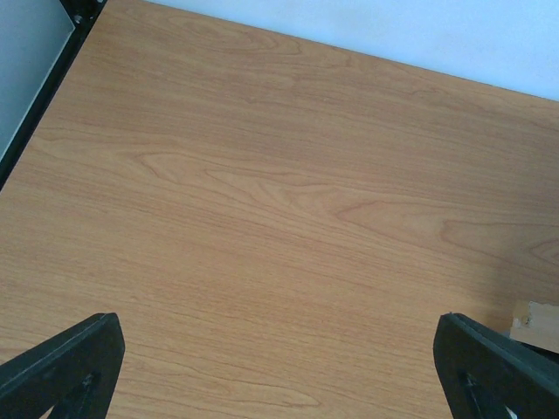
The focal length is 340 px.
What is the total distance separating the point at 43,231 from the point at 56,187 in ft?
0.14

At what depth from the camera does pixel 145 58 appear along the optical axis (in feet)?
1.23

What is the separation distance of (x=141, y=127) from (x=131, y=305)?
17.5cm

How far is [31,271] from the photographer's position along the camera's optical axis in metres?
0.29

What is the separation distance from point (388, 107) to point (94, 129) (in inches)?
12.25

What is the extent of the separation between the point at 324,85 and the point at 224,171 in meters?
0.15

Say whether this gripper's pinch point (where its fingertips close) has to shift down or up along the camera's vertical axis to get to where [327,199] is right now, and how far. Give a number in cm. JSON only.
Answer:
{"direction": "up", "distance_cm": 4.6}

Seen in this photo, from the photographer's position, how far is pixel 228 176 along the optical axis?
335 millimetres

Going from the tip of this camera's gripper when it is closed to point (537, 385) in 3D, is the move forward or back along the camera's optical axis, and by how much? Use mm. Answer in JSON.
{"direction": "back", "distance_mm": 35}

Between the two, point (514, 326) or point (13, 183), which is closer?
point (514, 326)

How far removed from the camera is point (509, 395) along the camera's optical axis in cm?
6.6

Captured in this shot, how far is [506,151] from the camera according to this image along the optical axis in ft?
1.23

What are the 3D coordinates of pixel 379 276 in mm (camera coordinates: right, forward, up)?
(95, 315, -60)

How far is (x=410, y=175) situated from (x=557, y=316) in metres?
0.17

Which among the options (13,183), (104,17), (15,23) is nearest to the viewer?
(13,183)

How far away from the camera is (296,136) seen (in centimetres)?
35.7

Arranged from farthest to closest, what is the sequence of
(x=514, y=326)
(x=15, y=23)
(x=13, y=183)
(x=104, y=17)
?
(x=104, y=17), (x=15, y=23), (x=13, y=183), (x=514, y=326)

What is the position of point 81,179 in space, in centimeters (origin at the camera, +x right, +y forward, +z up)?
(-18.4, 32.1, 3.0)

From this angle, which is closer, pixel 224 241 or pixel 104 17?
pixel 224 241

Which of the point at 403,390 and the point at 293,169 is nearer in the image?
the point at 403,390

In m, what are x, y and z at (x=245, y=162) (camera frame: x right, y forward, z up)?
(-0.030, 0.342, 0.049)

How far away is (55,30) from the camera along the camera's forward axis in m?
0.41

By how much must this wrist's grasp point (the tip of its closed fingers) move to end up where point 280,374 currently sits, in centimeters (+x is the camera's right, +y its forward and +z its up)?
(0.3, 18.4, -10.0)

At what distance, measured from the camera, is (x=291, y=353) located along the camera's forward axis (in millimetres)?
286

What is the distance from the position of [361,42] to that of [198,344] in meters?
0.37

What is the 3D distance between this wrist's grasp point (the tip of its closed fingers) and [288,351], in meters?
0.21

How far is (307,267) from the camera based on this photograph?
1.023 ft
